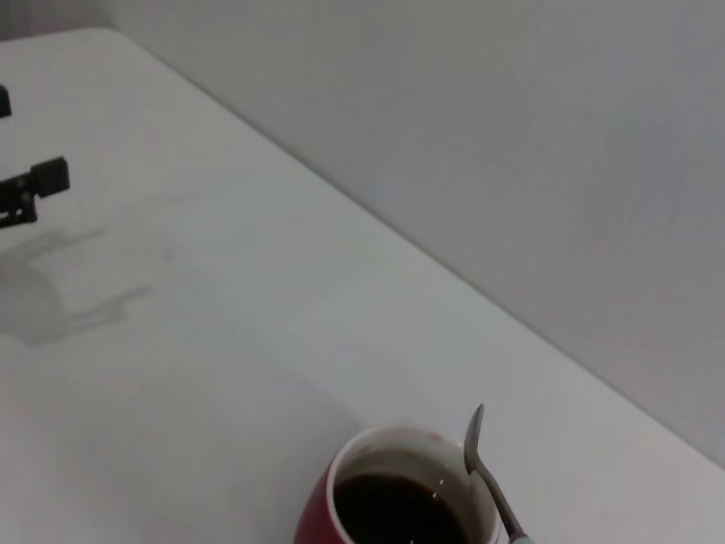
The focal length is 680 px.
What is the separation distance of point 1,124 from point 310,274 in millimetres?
298

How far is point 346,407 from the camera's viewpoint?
1.443 feet

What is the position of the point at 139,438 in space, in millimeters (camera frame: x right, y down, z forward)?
(-131, 94, 394)

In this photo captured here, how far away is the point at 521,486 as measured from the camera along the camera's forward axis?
0.425m

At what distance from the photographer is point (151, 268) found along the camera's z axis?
1.622ft

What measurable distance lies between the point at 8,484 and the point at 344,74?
1.190 feet

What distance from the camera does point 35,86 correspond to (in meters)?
0.634

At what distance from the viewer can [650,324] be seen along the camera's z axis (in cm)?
46.2

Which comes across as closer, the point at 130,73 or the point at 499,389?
the point at 499,389

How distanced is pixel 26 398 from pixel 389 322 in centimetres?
23.9

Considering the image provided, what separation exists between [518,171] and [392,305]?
135mm

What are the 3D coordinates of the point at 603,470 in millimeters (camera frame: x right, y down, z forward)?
(151, 128, 448)

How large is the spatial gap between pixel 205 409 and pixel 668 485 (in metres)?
0.301

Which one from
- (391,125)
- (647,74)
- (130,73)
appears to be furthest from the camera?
(130,73)

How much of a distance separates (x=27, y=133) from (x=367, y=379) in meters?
0.362

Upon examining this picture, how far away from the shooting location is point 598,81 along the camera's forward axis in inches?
15.89

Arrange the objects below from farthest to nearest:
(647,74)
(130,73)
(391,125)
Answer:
(130,73), (391,125), (647,74)

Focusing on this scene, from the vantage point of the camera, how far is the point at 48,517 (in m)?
0.351

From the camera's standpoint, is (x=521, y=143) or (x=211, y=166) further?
(x=211, y=166)

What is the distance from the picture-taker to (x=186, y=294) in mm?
483

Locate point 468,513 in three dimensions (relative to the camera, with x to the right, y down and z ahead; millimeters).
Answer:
(47, 116, 333)

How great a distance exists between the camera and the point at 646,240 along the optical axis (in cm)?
43.4

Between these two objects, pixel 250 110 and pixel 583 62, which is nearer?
pixel 583 62
